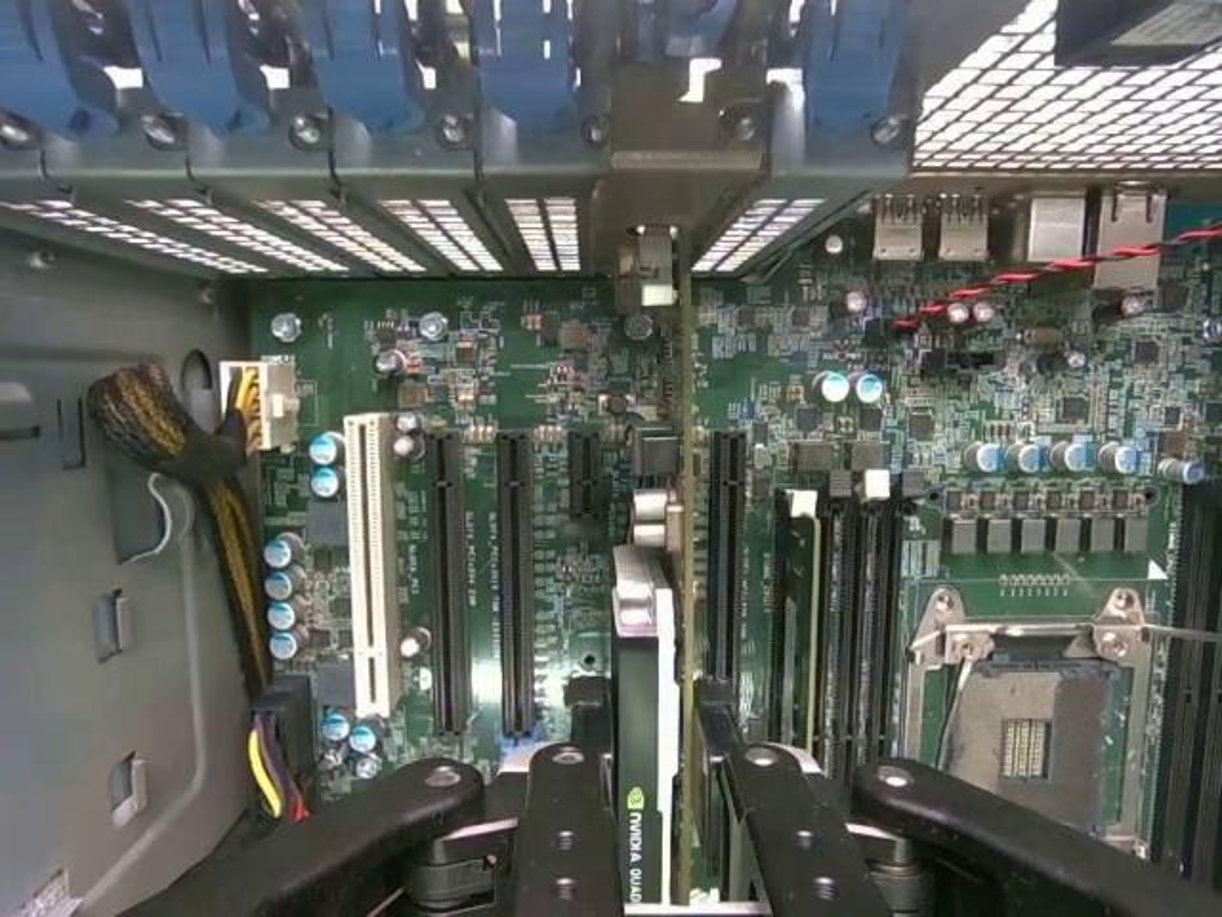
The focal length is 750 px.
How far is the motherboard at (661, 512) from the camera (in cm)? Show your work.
True span ≈ 27.6 cm
Edges: (263, 485), (1179, 548)
Span in the image = √((1179 − 263)² + (548 − 485)²) = 918 px
Depth = focal length × true span / span in the image = 750 × 27.6 / 918 = 22.5 cm
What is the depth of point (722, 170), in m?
0.11
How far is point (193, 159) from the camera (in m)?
0.10
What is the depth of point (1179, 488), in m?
0.23
